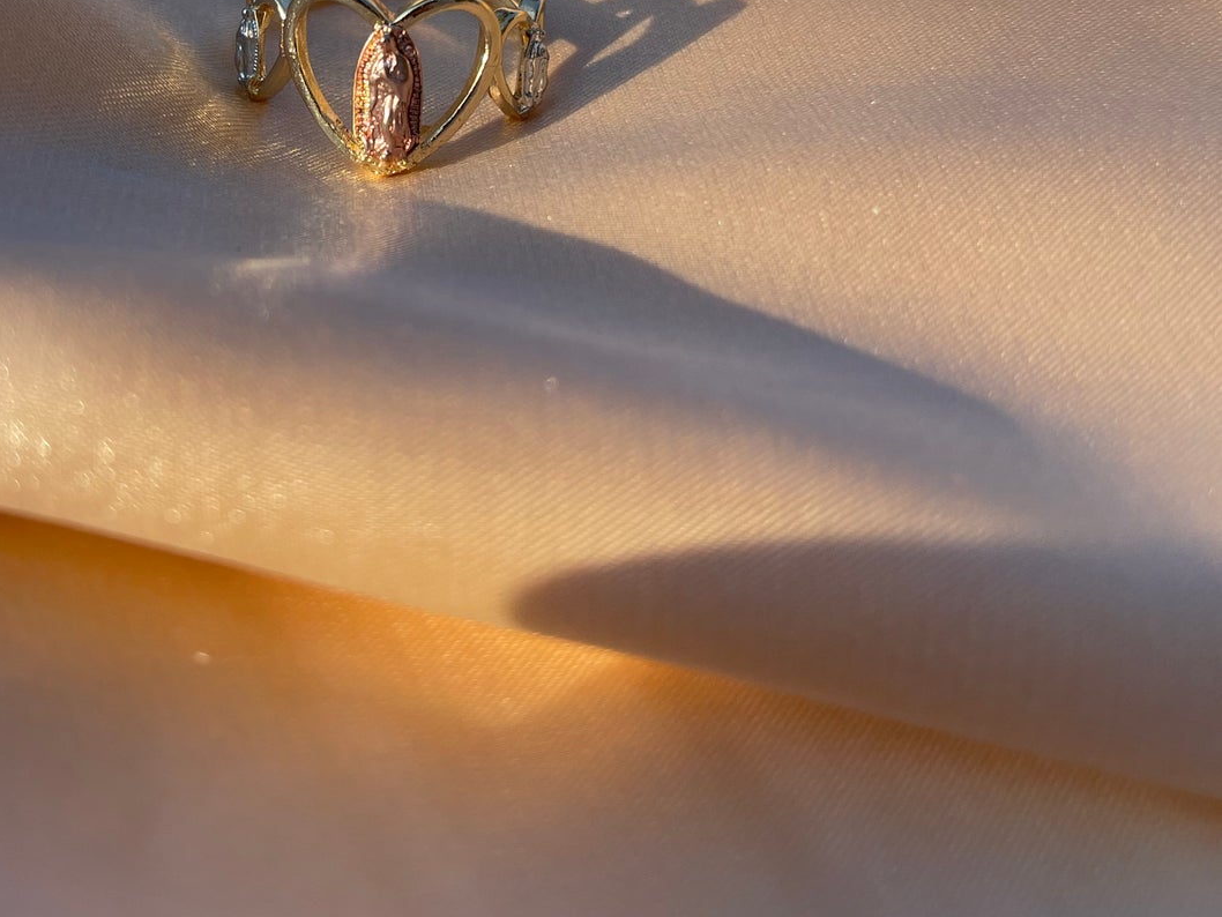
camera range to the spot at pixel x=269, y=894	17.3cm
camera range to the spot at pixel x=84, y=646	18.2cm
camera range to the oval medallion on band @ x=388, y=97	21.3cm
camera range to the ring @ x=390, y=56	21.2cm
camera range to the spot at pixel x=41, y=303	18.2cm
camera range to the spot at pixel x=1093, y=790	18.1cm
